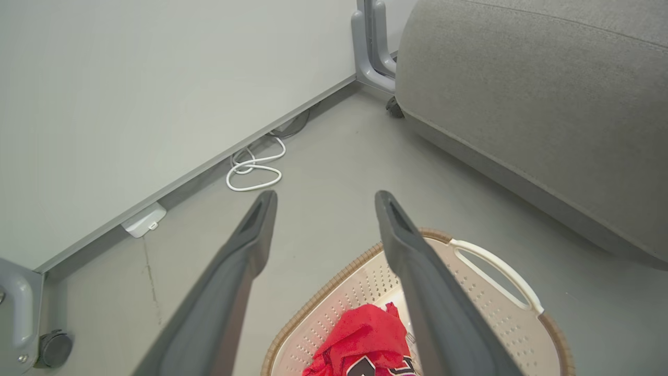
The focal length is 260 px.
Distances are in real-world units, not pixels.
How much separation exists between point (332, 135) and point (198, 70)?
0.365m

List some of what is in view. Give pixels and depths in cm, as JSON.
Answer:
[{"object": "basket", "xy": [360, 293], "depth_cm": 36.7}]

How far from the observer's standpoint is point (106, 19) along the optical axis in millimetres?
377

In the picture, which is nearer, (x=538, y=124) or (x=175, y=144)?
(x=538, y=124)

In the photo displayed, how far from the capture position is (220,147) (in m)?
0.626

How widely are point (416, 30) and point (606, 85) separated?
288 mm

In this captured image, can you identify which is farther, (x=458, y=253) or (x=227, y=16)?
(x=227, y=16)

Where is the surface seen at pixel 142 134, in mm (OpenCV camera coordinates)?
(-387, -95, 502)

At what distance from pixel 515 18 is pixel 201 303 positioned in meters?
0.446

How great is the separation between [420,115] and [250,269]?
52.3 centimetres

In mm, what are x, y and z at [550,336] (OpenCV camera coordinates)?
(223, 159, 250)

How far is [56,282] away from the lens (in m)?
0.566

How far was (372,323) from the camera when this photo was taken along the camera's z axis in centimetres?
33.2

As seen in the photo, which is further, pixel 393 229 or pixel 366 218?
pixel 366 218

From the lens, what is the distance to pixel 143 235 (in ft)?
2.016

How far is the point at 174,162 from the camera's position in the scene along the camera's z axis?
0.574 m

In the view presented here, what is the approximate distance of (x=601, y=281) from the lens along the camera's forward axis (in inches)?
15.41

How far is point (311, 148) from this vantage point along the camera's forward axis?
71.3 centimetres
